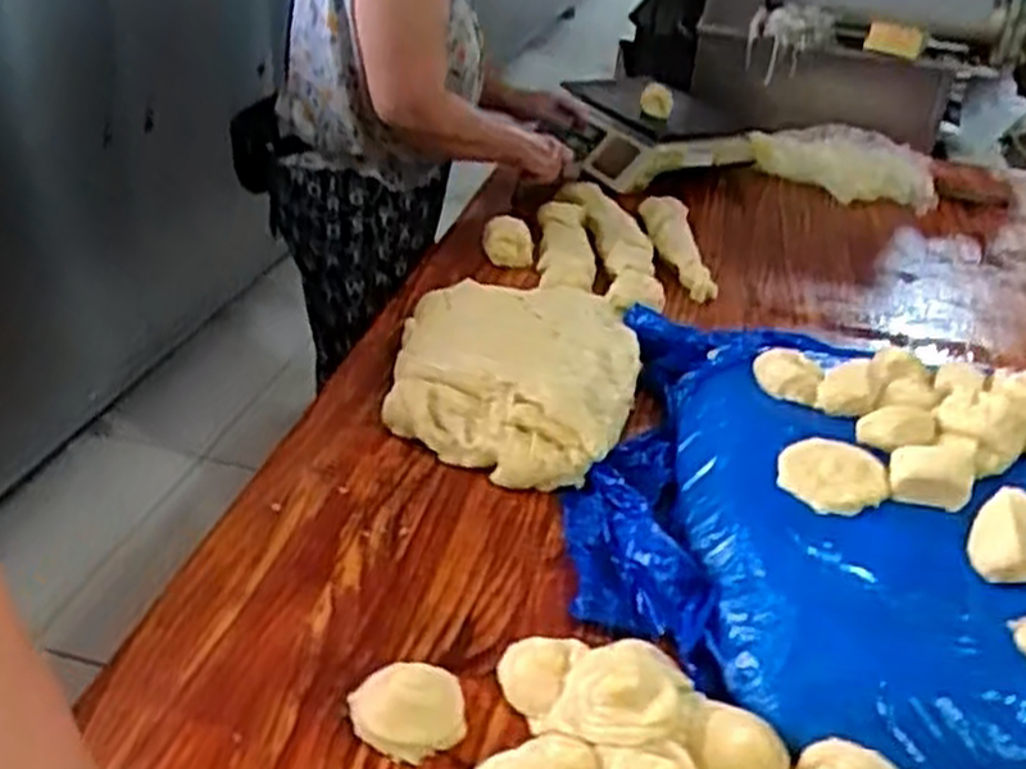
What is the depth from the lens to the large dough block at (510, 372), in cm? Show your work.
Edge pixels: (383, 400), (634, 400)
True span across the line of sight ≈ 28.2 cm
Span in pixels = 634 − 383 = 251 px
Focal length ≈ 990 px
Distance from the camera = focal length × true span / span in pixels = 990 × 28.2 / 251 = 111.2 cm
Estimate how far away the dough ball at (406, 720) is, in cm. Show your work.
Edge pixels: (348, 714), (465, 714)
True span across the line of sight ≈ 8.7 cm
Span in pixels = 465 − 348 = 117 px
Distance from the camera = focal length × true span / span in pixels = 990 × 8.7 / 117 = 73.6 cm
